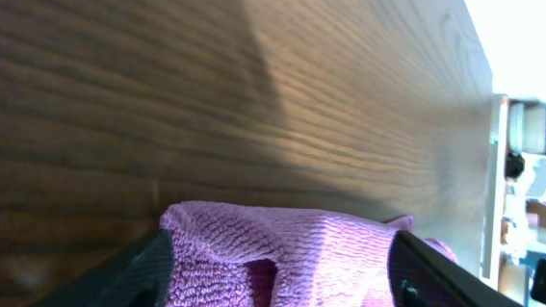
Right now, the lilac cloth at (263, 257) is 0.9 inches from the gripper tips.
